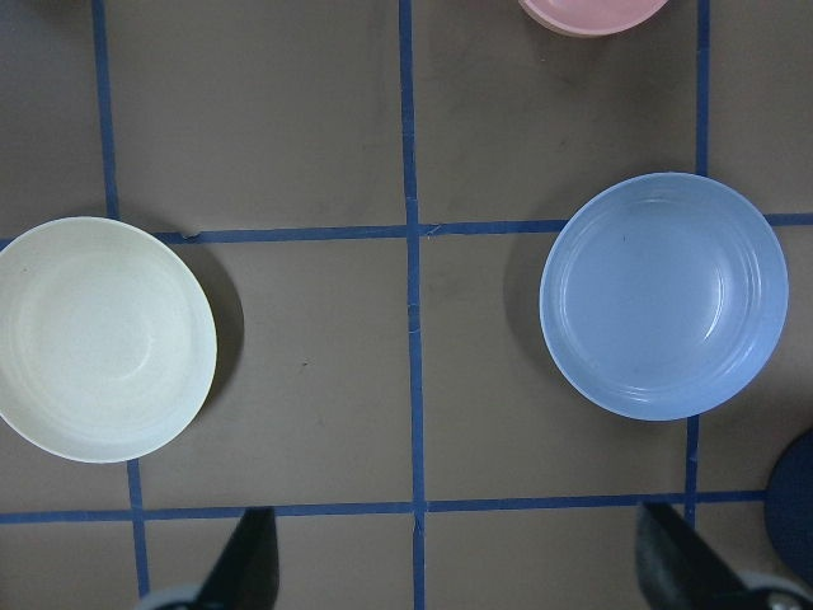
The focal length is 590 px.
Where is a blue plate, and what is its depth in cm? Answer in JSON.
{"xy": [662, 294], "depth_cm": 49.3}
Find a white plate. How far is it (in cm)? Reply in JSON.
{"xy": [103, 336], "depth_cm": 49.5}
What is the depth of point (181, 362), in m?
0.495
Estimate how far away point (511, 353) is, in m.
0.504
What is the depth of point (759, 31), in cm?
47.3
